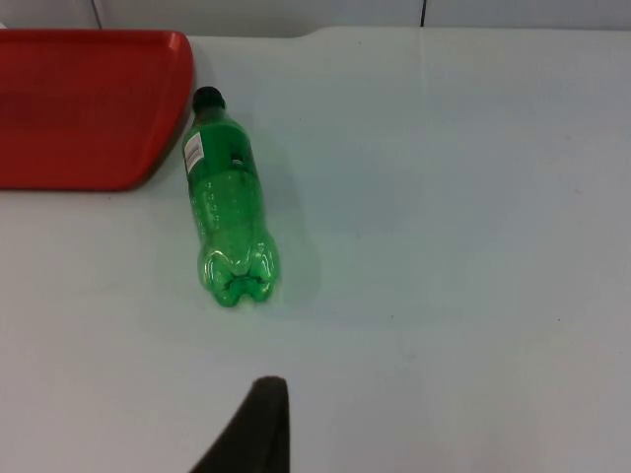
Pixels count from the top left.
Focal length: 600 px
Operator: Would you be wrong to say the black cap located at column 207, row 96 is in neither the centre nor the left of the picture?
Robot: Yes.
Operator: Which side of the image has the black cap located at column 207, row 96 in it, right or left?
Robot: Left.
